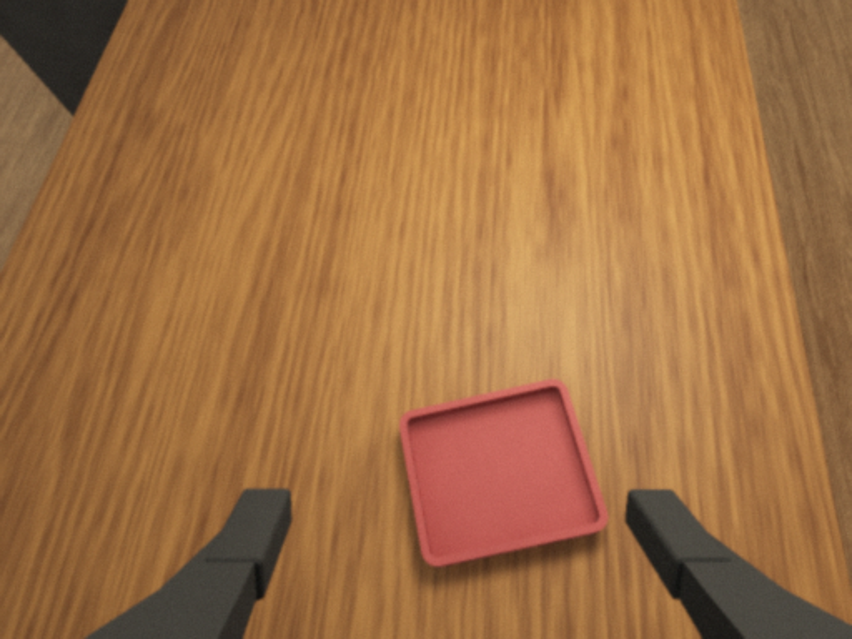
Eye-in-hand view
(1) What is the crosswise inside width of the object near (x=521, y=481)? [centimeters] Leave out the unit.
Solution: 11.2
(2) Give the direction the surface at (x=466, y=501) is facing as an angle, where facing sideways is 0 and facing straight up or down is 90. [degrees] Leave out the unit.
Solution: 90
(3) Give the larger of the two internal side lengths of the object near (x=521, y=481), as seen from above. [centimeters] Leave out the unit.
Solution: 13.3
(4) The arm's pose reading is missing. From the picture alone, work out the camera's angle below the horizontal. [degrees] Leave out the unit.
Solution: 64
